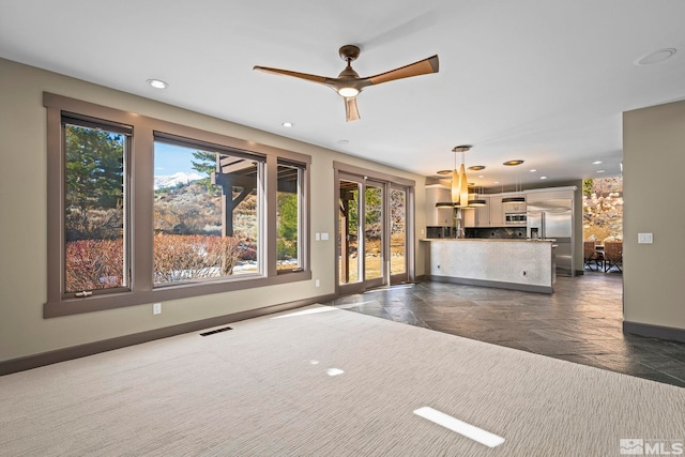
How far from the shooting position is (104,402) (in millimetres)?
2219

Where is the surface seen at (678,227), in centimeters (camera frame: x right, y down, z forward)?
(376, -1, 354)

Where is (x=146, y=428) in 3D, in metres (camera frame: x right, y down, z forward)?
(-1.20, 1.22, 1.93)

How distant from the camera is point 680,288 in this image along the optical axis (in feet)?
11.5

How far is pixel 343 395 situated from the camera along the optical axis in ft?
7.61

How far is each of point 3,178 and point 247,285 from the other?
8.61 ft

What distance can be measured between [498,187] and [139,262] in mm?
10177

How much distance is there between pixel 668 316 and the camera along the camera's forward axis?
3568mm

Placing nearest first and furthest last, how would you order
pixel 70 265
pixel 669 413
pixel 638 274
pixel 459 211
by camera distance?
pixel 669 413
pixel 70 265
pixel 638 274
pixel 459 211

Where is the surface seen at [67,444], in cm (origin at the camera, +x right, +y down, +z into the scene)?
(-155, 122, 178)

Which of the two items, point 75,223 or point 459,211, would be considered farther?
point 459,211

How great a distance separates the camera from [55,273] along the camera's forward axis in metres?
2.94

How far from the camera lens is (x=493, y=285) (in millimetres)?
6887

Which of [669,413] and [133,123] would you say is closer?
[669,413]

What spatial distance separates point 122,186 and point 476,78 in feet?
12.7

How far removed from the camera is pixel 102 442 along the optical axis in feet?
5.90

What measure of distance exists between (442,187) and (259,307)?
19.0 feet

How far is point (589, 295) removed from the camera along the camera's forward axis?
5883 mm

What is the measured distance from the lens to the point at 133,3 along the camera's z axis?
2055 millimetres

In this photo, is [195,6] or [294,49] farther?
[294,49]

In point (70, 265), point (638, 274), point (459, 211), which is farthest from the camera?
point (459, 211)

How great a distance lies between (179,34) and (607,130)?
5482 millimetres

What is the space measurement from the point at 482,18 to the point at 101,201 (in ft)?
12.7
